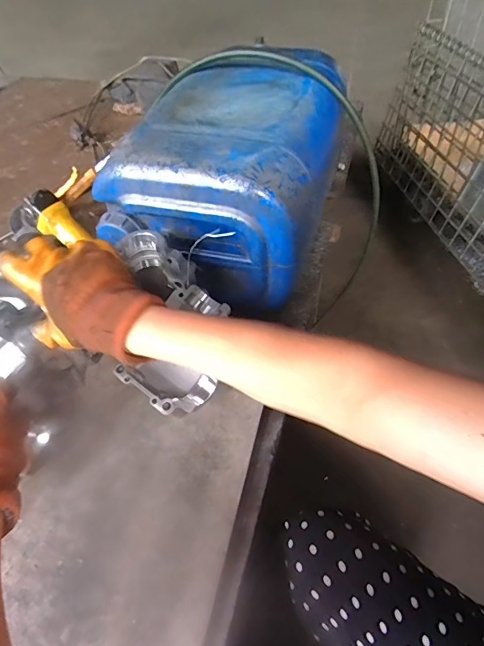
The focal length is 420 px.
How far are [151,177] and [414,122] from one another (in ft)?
3.594

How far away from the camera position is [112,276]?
39.3 centimetres

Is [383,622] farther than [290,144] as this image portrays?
No

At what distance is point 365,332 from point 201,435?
0.840m

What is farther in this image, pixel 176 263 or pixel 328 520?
pixel 176 263

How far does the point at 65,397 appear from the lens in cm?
51.8

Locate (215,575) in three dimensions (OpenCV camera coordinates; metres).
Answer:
(-0.026, 0.246, 0.408)

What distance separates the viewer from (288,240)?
1.662 feet

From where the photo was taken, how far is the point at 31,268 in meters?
0.380

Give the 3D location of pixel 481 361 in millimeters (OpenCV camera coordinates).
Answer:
(591, 96, 1030)

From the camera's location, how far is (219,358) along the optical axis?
36.2 cm

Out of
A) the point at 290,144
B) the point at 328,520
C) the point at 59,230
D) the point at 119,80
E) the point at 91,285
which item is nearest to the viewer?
the point at 91,285

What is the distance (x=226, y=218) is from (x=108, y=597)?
41.4cm

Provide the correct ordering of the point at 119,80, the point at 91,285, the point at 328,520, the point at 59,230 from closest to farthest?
the point at 91,285 → the point at 328,520 → the point at 59,230 → the point at 119,80

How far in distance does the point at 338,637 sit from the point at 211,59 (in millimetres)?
783

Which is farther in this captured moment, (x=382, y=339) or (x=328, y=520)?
(x=382, y=339)

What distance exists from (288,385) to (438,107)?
1.147m

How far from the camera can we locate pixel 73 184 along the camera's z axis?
2.520 ft

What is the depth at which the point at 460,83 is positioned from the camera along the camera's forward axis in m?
1.043

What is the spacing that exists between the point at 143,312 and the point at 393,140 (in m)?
1.307

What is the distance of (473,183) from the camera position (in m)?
1.045

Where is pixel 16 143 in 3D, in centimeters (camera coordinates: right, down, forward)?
(-55.5, -44.3, 103.0)

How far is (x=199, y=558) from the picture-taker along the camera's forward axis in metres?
0.417
